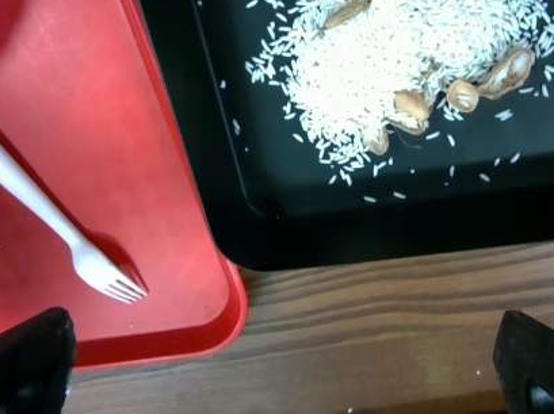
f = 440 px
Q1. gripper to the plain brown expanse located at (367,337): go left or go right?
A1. right

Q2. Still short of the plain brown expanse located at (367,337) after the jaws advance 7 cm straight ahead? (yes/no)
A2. yes

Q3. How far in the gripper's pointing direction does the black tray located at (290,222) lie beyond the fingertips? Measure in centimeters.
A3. 15 cm

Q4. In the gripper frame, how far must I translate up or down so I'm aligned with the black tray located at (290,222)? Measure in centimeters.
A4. down by 6 cm

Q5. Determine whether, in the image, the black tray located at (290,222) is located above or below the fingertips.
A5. above

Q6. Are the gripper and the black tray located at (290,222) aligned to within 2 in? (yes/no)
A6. no

